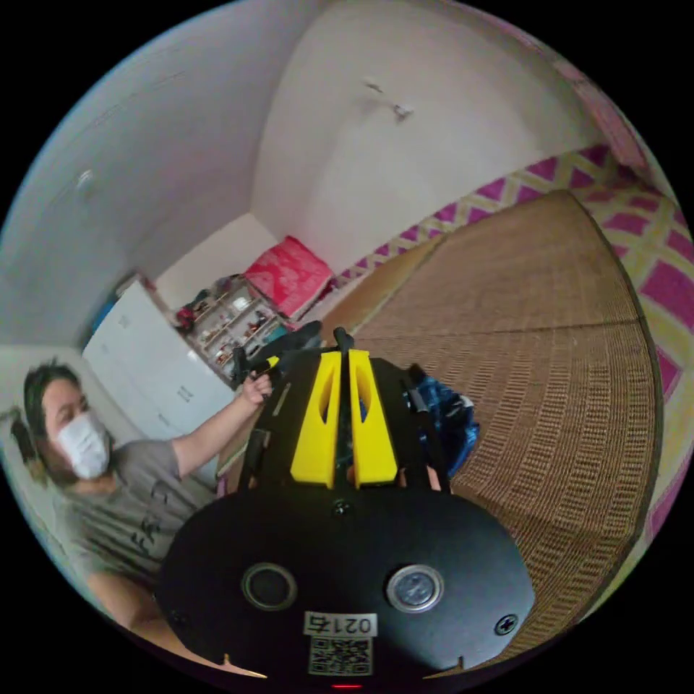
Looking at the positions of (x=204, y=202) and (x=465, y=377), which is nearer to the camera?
(x=465, y=377)

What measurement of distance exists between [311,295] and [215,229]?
7.047 feet

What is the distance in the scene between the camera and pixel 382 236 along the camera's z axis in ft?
6.711

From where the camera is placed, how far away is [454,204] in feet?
4.122

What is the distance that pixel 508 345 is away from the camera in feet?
1.070

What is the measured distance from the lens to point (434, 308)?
63.9 centimetres

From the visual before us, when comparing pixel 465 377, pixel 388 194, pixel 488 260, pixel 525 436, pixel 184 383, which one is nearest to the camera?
pixel 525 436

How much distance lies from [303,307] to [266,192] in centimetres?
195.5

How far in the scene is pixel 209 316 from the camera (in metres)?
2.905

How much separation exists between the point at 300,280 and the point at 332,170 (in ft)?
5.651

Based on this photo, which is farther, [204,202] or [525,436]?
[204,202]

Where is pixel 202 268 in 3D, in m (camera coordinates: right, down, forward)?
(-2.487, -1.417, 2.757)

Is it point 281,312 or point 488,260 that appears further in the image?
point 281,312

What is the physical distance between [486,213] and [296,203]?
7.816ft

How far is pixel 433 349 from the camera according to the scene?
0.486 meters

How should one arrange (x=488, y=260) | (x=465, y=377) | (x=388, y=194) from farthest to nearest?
(x=388, y=194) → (x=488, y=260) → (x=465, y=377)

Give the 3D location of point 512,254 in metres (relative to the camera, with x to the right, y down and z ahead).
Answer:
(0.561, -0.341, 0.527)

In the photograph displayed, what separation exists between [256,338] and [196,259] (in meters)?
1.768

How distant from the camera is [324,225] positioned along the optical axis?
2.455 metres

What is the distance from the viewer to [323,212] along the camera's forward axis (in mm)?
2260

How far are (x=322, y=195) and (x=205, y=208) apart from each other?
182.3 centimetres

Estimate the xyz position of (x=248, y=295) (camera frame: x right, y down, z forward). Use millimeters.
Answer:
(-1728, -980, 3167)

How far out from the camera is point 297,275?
3.071m
